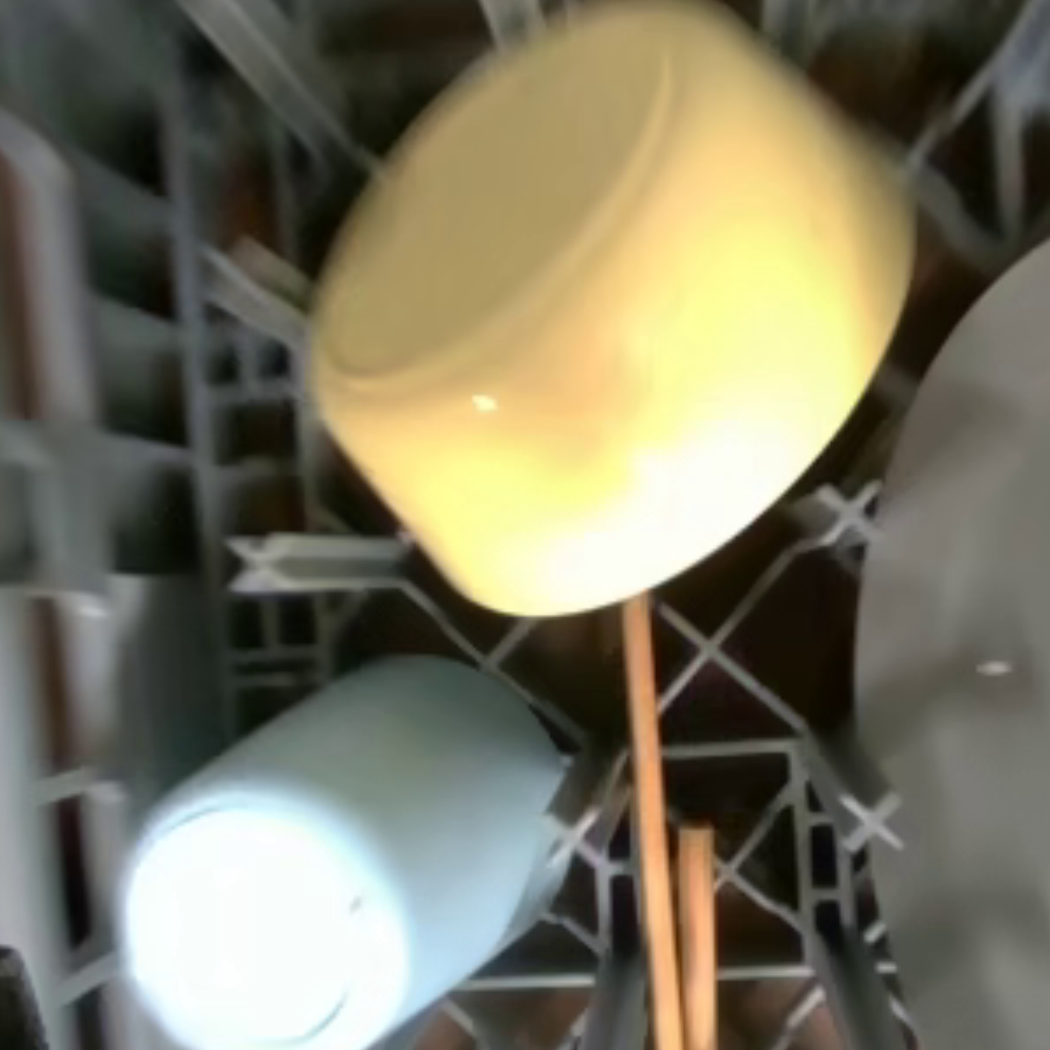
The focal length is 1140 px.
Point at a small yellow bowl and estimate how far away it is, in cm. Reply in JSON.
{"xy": [621, 267], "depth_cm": 17.6}
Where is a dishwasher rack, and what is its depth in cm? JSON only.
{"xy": [145, 113], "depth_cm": 28.5}
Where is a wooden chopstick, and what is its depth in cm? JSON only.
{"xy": [649, 824], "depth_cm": 26.6}
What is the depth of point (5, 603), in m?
0.215
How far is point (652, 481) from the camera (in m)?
0.188
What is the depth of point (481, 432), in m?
0.189
